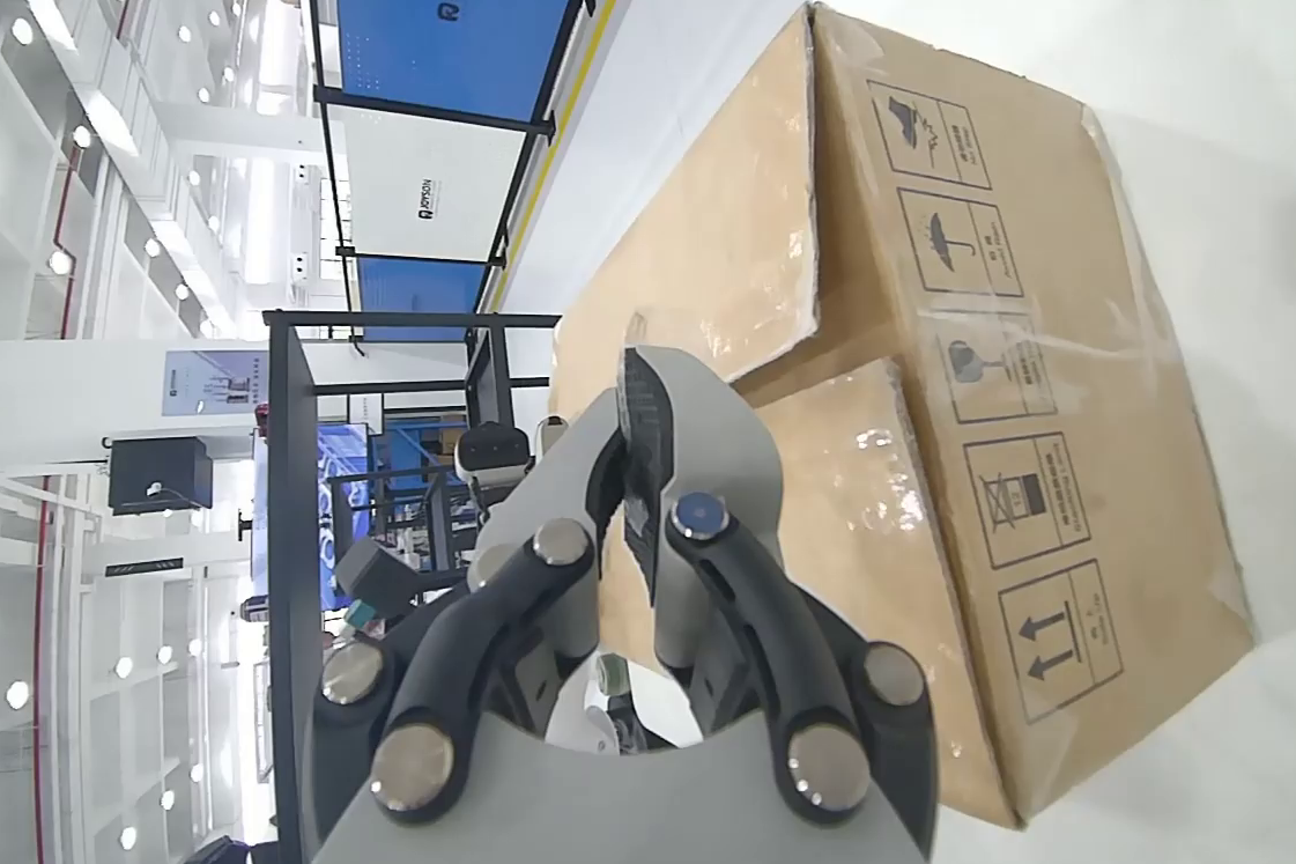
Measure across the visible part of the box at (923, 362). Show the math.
Physical size ≈ 27.2 cm
Opposite edges: (699, 138), (1228, 667)
Size in pixels = √((1228 − 699)² + (667 − 138)²) = 748 px
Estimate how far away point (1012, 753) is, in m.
0.133
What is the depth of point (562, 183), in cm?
284.6
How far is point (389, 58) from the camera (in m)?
2.389
